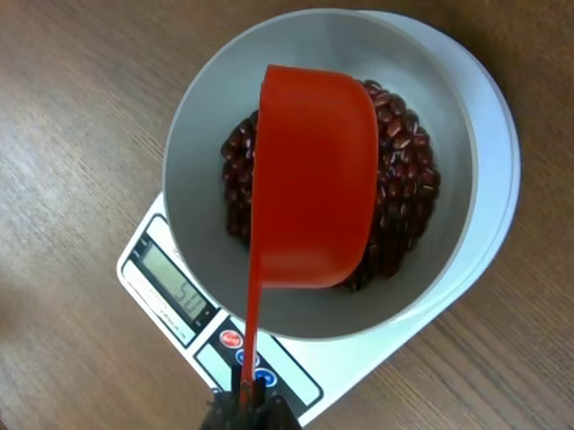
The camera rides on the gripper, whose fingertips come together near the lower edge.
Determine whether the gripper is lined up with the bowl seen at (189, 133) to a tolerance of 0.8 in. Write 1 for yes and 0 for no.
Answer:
0
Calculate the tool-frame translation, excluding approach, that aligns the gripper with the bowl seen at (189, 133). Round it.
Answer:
3 cm left / 4 cm up
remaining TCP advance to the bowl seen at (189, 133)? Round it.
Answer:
12 cm
